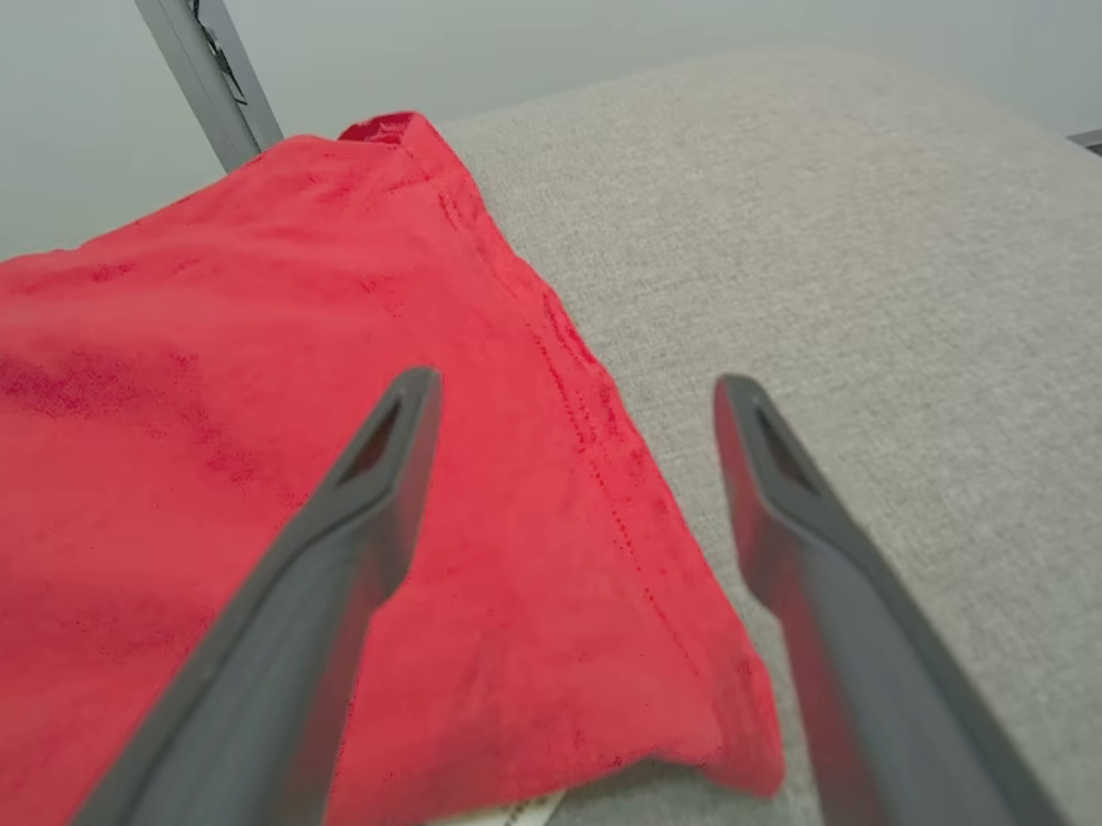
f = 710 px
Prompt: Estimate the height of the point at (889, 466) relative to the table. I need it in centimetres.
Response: 0.0

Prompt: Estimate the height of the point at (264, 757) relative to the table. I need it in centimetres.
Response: 8.8

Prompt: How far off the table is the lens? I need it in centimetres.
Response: 14.8

